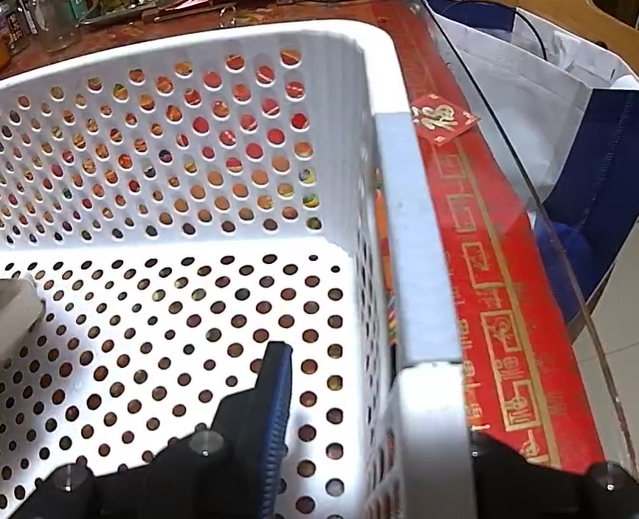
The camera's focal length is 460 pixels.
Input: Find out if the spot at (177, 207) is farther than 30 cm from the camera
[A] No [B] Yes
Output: A
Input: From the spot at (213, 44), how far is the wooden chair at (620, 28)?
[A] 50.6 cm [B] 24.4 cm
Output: A
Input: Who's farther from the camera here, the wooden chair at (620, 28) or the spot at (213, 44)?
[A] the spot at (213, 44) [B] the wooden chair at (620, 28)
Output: B
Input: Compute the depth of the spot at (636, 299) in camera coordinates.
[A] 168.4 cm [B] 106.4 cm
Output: B
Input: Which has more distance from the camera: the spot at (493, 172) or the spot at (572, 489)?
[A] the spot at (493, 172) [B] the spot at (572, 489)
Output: A
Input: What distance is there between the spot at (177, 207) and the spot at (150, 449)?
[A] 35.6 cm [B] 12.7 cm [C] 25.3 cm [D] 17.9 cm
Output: B
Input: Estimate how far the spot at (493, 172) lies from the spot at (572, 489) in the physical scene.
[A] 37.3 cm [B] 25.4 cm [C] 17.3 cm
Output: B
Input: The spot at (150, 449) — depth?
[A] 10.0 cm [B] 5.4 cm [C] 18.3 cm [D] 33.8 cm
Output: C
